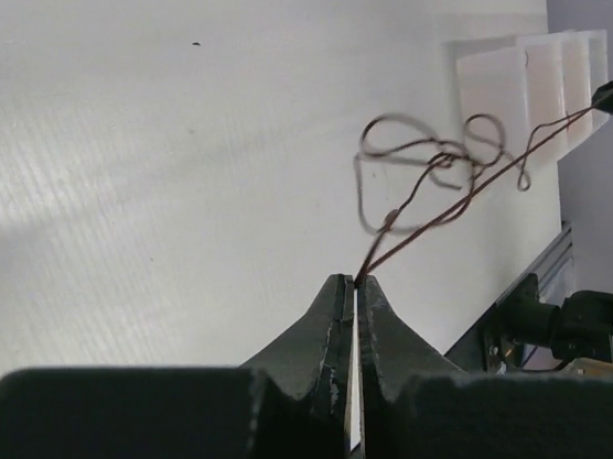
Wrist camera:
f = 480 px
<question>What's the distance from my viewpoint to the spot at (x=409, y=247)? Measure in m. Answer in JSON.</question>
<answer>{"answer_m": 0.45}</answer>
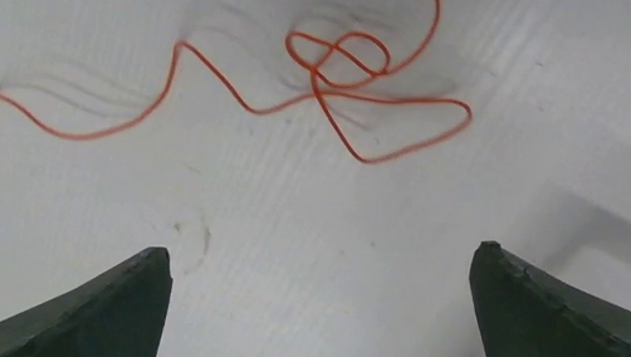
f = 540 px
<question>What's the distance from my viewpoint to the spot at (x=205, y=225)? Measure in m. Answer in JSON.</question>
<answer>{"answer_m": 0.28}</answer>
